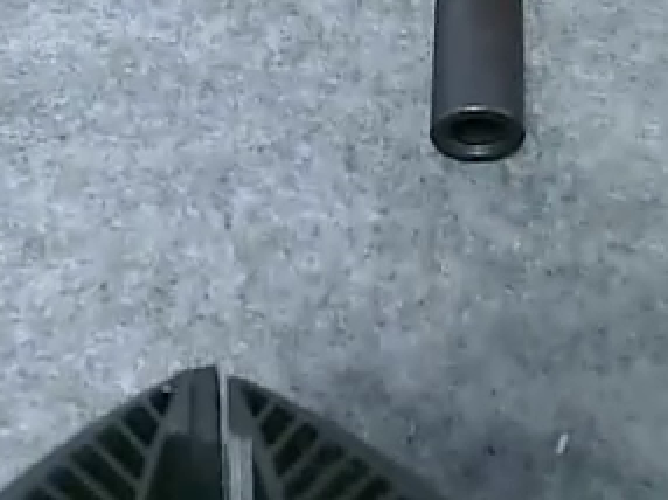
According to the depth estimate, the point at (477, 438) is 7.3 in from the camera.
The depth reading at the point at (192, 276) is 7.7 in.
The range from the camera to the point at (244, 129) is 8.4 in.
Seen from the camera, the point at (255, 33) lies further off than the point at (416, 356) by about 1.4 in.
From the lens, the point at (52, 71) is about 8.6 in away.
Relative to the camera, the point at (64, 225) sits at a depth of 7.9 in.
